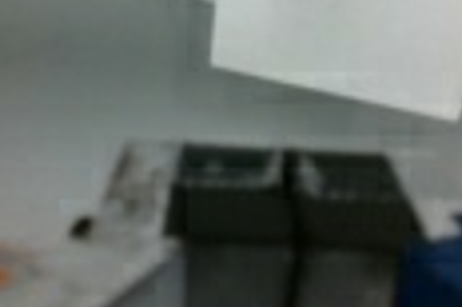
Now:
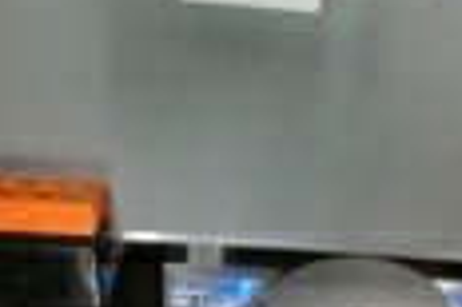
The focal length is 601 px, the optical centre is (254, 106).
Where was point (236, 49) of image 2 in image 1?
[283, 122]
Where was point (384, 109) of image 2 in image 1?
out of view
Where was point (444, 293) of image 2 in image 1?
out of view
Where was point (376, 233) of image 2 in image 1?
out of view
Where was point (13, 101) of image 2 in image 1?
out of view
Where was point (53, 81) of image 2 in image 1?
out of view
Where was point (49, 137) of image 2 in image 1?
out of view
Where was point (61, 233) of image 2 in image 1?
out of view
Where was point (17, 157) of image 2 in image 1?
out of view
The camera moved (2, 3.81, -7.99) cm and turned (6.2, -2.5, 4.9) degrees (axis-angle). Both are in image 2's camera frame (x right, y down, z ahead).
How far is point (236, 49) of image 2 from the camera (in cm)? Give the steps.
Same point in image 1: (283, 122)
Lens distortion: small
With the camera's turn undone = (283, 122) rotated by (-6.2, 2.5, -4.9) degrees = (314, 184)
Parallax in y = 184 - 49 = 135 px
Pixels from centre = 184 - 106 = 78 px
Depth = (focal length · move down - pixels from centre · move ahead) / parallax = (601 · 3.81 - 78 · (-7.99)) / 135 = (2289.81 - (-623.22)) / 135 = 2913.03 / 135 = 21.6 cm
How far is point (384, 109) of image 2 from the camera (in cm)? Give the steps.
Same point in image 1: out of view, so can't triangulate
Estimated depth ≈ 22.3 cm
